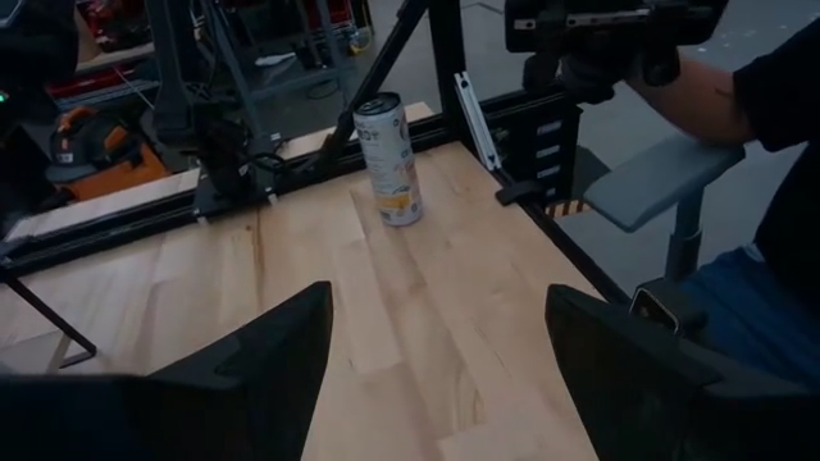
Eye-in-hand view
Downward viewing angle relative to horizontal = 39 deg
